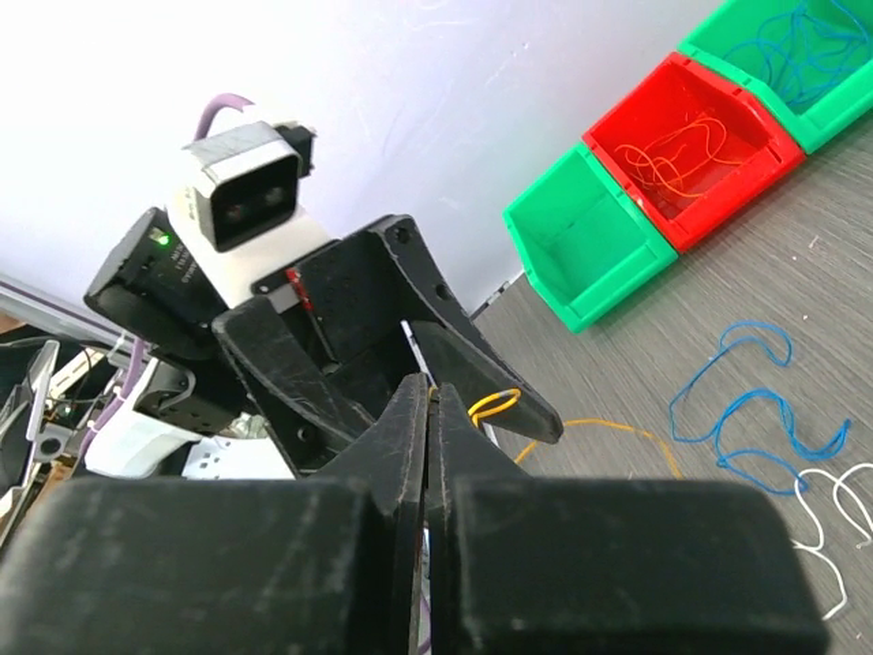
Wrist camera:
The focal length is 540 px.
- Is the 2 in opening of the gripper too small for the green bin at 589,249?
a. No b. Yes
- b.
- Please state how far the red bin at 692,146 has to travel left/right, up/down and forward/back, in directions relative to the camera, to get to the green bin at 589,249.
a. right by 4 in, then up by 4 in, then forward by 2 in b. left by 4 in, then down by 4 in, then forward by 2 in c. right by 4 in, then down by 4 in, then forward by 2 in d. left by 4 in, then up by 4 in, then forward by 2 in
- b.
